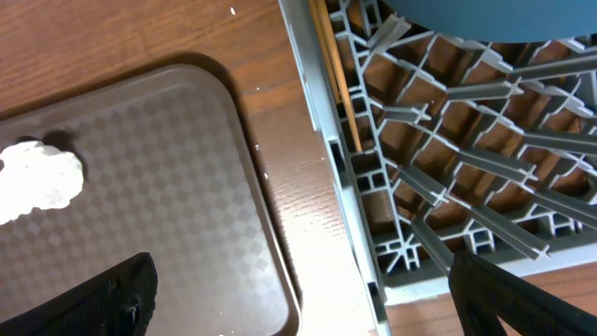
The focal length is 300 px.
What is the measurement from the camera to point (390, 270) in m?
0.280

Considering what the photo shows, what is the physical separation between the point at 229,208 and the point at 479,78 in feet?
0.828

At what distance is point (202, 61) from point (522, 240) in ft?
0.968

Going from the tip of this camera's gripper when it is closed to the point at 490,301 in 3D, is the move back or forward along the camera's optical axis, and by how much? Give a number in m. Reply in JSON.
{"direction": "back", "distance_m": 0.018}

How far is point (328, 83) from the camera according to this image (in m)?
0.193

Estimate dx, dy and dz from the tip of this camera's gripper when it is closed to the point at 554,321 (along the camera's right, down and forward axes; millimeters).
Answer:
(50, -5, -37)

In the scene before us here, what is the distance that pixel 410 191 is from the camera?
280mm

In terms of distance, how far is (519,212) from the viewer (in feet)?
0.868

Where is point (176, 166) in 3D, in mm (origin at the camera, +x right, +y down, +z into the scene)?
(-115, 0, 291)

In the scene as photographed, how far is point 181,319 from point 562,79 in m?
0.415

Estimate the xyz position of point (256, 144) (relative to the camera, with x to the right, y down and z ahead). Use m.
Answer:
(-0.036, -0.021, 0.285)

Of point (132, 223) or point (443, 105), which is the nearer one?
point (443, 105)

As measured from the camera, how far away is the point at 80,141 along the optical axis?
29.3 cm

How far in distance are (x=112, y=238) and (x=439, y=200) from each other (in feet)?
1.032

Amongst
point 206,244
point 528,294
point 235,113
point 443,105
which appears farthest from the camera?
point 206,244

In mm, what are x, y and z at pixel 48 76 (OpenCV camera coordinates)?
(-236, -87, 286)

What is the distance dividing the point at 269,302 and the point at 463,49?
297mm

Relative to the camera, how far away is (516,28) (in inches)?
5.28

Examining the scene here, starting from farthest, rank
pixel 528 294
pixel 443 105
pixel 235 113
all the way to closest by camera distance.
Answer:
1. pixel 235 113
2. pixel 443 105
3. pixel 528 294

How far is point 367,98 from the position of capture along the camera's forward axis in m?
0.251

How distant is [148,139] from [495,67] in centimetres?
30.8

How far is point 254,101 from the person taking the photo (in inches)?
10.92

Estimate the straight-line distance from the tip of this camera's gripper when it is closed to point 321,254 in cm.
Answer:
21.4

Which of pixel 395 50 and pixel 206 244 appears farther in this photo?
pixel 206 244

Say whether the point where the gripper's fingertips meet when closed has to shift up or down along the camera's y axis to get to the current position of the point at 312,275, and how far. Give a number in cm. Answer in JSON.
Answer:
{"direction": "down", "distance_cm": 7.5}

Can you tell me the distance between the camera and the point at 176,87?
27.7cm

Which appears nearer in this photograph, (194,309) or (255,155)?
(255,155)
